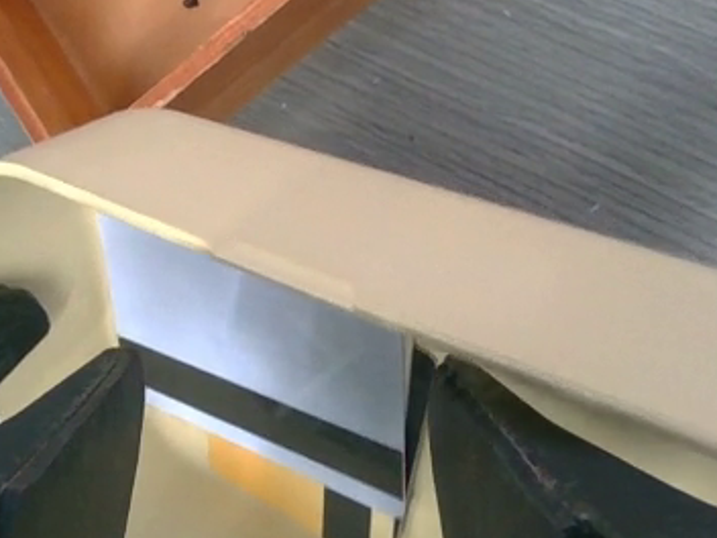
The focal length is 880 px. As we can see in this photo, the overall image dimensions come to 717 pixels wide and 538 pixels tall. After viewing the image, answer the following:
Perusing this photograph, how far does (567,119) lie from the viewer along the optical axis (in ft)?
0.902

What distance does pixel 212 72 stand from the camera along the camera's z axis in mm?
258

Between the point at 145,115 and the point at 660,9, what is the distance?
16.7cm

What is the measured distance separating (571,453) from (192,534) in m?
0.128

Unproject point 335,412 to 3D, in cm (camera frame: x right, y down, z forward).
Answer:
(-0.5, 3.0, 18.2)

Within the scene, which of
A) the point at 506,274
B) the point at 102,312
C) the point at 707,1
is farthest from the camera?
the point at 707,1

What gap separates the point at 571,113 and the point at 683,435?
19.0 cm

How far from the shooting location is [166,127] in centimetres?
16.6

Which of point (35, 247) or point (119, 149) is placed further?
point (35, 247)

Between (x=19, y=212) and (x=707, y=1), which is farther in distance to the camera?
(x=707, y=1)

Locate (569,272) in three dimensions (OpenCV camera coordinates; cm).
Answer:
(2.8, 0.0, 12.2)

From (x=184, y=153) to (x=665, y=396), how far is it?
92mm

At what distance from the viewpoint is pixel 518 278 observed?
0.121m

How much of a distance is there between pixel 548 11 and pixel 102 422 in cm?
20.6

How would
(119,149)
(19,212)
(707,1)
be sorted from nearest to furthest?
1. (119,149)
2. (19,212)
3. (707,1)

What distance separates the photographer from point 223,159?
154 mm

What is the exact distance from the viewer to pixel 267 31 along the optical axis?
10.07 inches

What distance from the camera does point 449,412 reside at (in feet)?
0.431

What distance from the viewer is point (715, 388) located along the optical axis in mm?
104

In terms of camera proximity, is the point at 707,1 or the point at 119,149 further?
the point at 707,1

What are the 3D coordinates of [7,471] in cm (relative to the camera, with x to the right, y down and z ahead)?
(-3.7, 2.1, 9.0)

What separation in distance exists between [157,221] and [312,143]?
6.59 inches

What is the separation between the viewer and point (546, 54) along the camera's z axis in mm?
275
